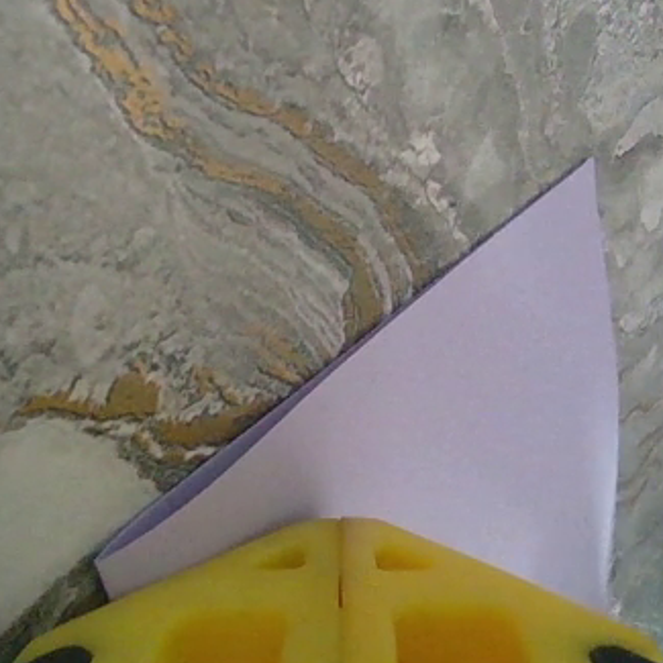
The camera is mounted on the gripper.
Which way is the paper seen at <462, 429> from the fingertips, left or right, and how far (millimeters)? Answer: Should be 19 mm right.
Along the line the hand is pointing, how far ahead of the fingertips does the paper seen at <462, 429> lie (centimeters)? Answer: Roughly 2.7 cm ahead of the tips.
